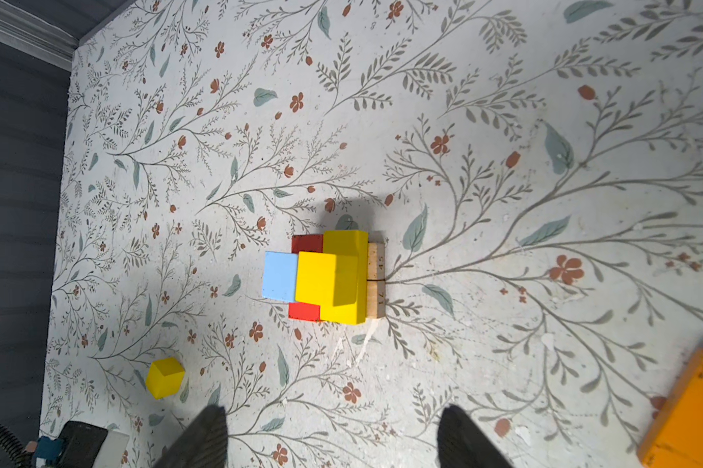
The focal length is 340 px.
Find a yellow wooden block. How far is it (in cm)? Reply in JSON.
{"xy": [165, 377], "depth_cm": 34.2}
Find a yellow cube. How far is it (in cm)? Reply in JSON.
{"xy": [342, 241], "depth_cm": 24.1}
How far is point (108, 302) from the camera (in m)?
0.457
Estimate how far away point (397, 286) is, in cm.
24.7
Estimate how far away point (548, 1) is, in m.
0.213
